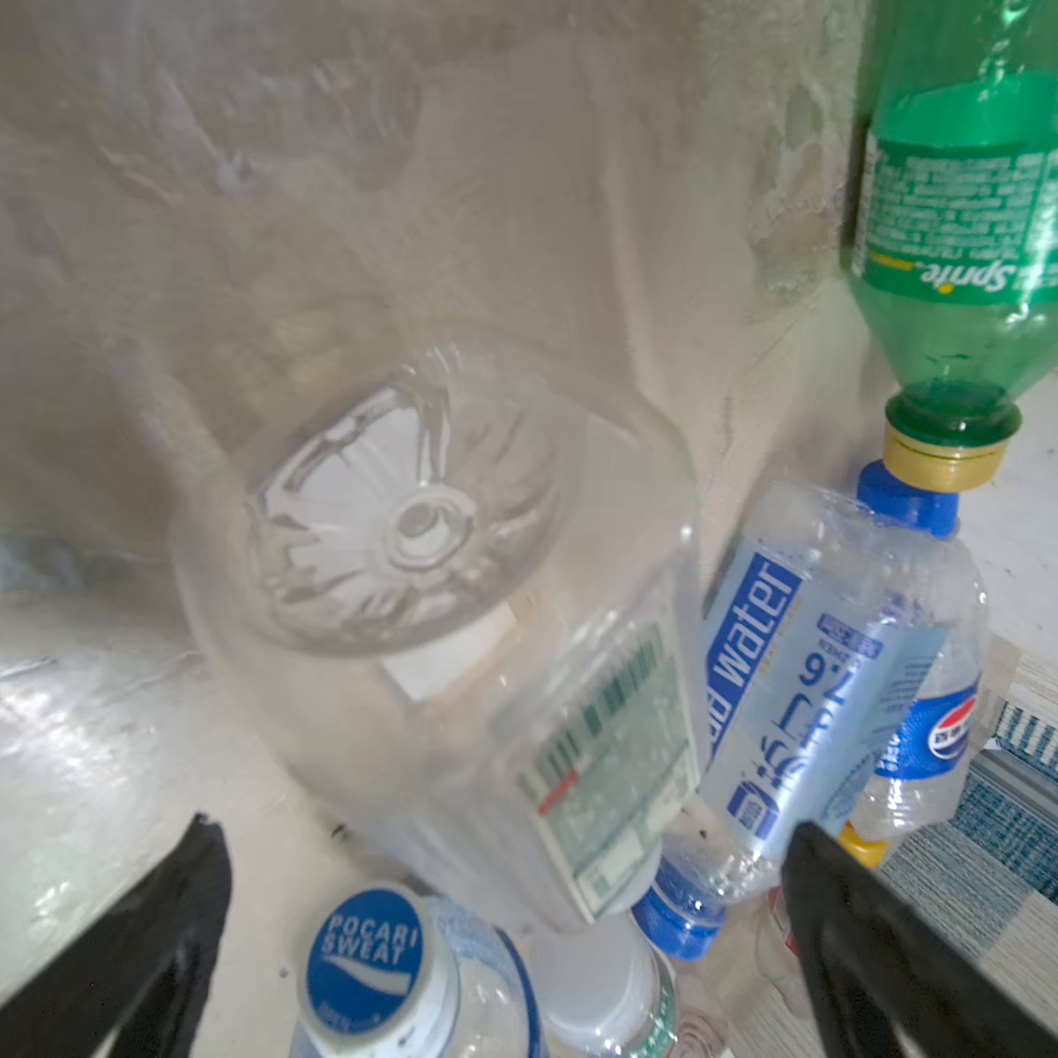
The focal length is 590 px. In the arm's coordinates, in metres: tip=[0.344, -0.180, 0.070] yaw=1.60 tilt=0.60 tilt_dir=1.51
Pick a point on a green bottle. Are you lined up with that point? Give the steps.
Green bottle: at (1011, 210)
Where the gripper would land if lowered vertically: (365, 652)
Error right in the picture ≈ 0.128 m
Error up in the picture ≈ 0.081 m
Picture right, in the arm's axes = (cos(yaw), sin(yaw)) = (cos(1.60), sin(1.60)) = (-0.029, 1.000)
Picture up, in the arm's axes = (-sin(yaw), cos(yaw)) = (-1.000, -0.029)
Move = error right × picture right + error up × picture up = 0.128 × (-0.029, 1.000) + 0.081 × (-1.000, -0.029) = (-0.085, 0.126) m
Goal = tip + move = (0.344, -0.180) + (-0.085, 0.126) = (0.259, -0.054) m
Distance to move = √((-0.085)² + 0.126²) = 0.152 m
Lined up (within 0.02 m)? 0.152 ≥ 0.02, so no
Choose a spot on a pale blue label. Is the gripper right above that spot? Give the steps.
Pale blue label: at (791, 697)
Where the gripper would land if lowered vertically: (365, 652)
Error right in the picture ≈ 0.106 m
Error up in the picture ≈ -0.037 m
Picture right, in the arm's axes = (cos(yaw), sin(yaw)) = (cos(1.60), sin(1.60)) = (-0.029, 1.000)
Picture up, in the arm's axes = (-sin(yaw), cos(yaw)) = (-1.000, -0.029)
Move = error right × picture right + error up × picture up = 0.106 × (-0.029, 1.000) + (-0.037) × (-1.000, -0.029) = (0.034, 0.107) m
Goal = tip + move = (0.344, -0.180) + (0.034, 0.107) = (0.378, -0.073) m
Distance to move = √(0.034² + 0.107²) = 0.112 m
Lined up (within 0.02 m)? 0.112 ≥ 0.02, so no
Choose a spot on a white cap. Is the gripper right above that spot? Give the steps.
White cap: at (374, 957)
Where the gripper would land if lowered vertically: (365, 652)
Error right in the picture ≈ -0.017 m
Error up in the picture ≈ -0.046 m
Picture right, in the arm's axes = (cos(yaw), sin(yaw)) = (cos(1.60), sin(1.60)) = (-0.029, 1.000)
Picture up, in the arm's axes = (-sin(yaw), cos(yaw)) = (-1.000, -0.029)
Move = error right × picture right + error up × picture up = -0.017 × (-0.029, 1.000) + (-0.046) × (-1.000, -0.029) = (0.046, -0.016) m
Goal = tip + move = (0.344, -0.180) + (0.046, -0.016) = (0.390, -0.196) m
Distance to move = √(0.046² + (-0.016)²) = 0.049 m
Lined up (within 0.02 m)? 0.049 ≥ 0.02, so no
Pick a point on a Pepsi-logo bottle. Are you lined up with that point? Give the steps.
Pepsi-logo bottle: at (938, 733)
Where the gripper would land if lowered vertically: (365, 652)
Error right in the picture ≈ 0.190 m
Error up in the picture ≈ -0.086 m
Picture right, in the arm's axes = (cos(yaw), sin(yaw)) = (cos(1.60), sin(1.60)) = (-0.029, 1.000)
Picture up, in the arm's axes = (-sin(yaw), cos(yaw)) = (-1.000, -0.029)
Move = error right × picture right + error up × picture up = 0.190 × (-0.029, 1.000) + (-0.086) × (-1.000, -0.029) = (0.080, 0.192) m
Goal = tip + move = (0.344, -0.180) + (0.080, 0.192) = (0.424, 0.012) m
Distance to move = √(0.080² + 0.192²) = 0.208 m
Lined up (within 0.02 m)? 0.208 ≥ 0.02, so no
